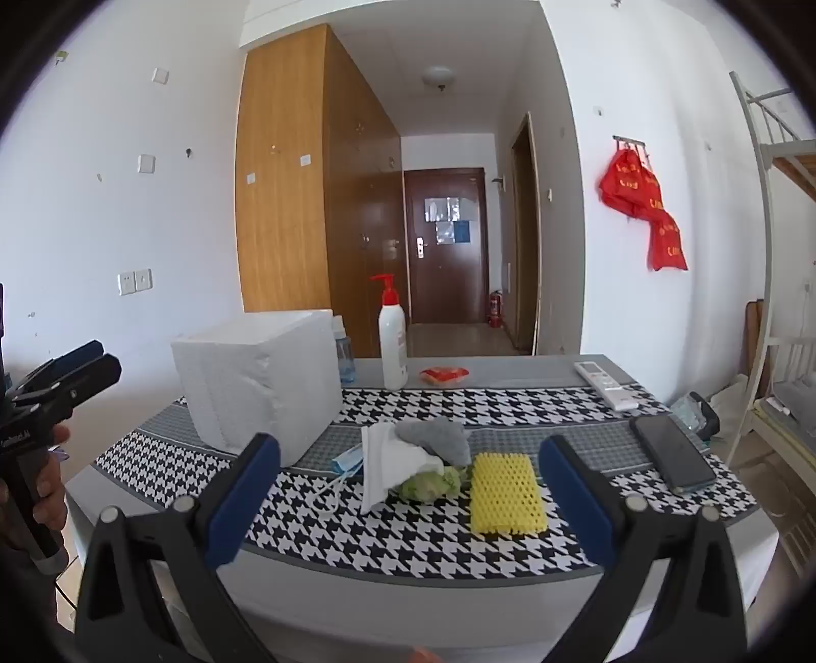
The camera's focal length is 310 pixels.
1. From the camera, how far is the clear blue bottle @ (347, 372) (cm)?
59.6
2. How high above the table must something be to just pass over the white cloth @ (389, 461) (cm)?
6.0
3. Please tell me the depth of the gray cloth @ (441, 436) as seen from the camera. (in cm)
31.6
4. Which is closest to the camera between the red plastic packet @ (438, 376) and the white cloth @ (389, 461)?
white cloth
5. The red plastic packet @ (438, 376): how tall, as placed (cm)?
2.5
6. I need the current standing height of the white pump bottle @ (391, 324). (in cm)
16.7
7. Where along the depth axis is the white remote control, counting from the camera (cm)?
41.2
